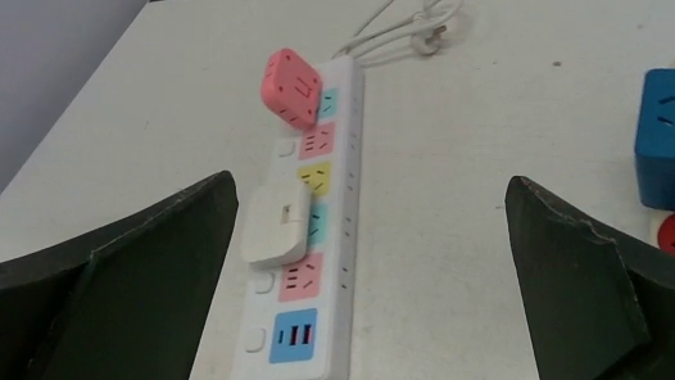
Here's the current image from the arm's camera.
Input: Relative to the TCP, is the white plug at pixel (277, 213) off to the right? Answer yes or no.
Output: no
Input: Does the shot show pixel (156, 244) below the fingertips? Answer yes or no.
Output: yes
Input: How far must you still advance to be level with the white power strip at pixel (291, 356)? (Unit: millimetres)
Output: 12 mm
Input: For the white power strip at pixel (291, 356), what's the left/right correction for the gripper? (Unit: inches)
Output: 2.3 in to the left
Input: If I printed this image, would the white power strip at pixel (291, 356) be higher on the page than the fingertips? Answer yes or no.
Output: no
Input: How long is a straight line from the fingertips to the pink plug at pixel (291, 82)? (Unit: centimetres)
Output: 31.1 cm
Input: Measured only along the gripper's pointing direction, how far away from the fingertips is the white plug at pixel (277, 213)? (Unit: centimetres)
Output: 11.1 cm
